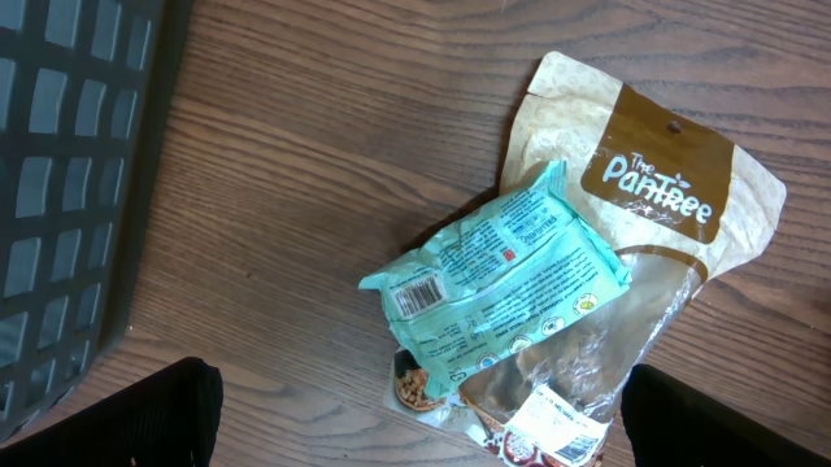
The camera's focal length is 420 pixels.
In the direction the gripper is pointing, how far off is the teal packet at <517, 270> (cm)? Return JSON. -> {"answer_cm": 11.4}
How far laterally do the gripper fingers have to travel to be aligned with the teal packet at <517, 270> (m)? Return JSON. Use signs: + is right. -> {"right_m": 0.052}
